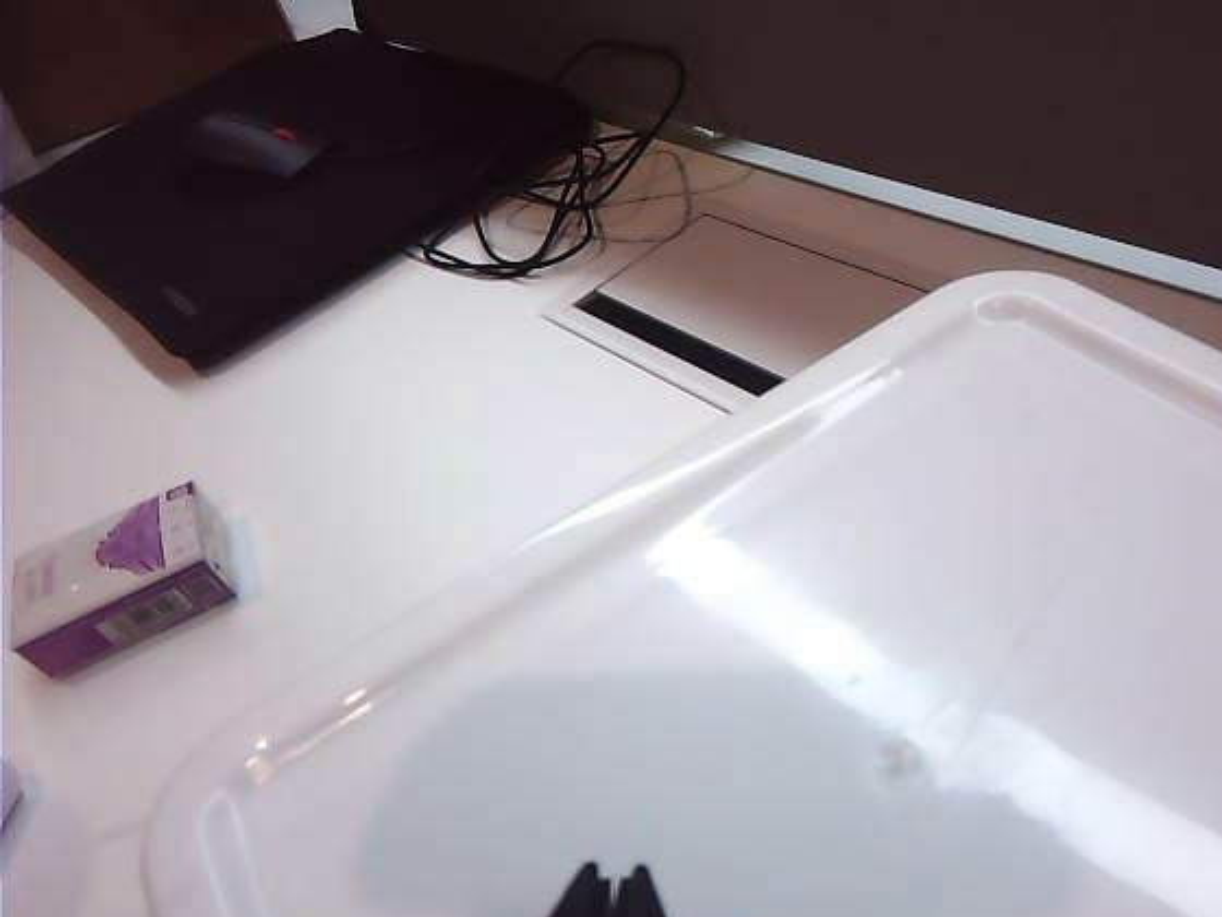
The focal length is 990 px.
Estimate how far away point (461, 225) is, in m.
0.571
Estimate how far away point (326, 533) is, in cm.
41.3
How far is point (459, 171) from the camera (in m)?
0.571
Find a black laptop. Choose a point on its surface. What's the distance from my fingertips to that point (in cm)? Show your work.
Where the fingertips would meet: pixel (618, 907), depth ≈ 9.6 cm
Black laptop: pixel (206, 249), depth ≈ 56.3 cm
Forward = object depth - fingertip depth = 56.3 - 9.6 = 46.7 cm
Right of the fingertips ≈ -27.6 cm
Down from the fingertips ≈ -19.0 cm
Distance = sqrt(forward^2 + right^2 + down^2) = sqrt(46.7^2 + (-27.6)^2 + (-19.0)^2) = 57.5 cm
